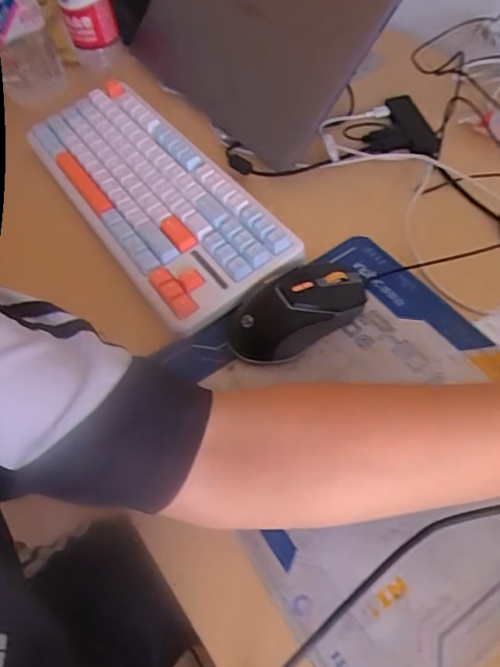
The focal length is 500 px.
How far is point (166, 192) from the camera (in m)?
0.494
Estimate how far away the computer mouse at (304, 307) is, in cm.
40.7
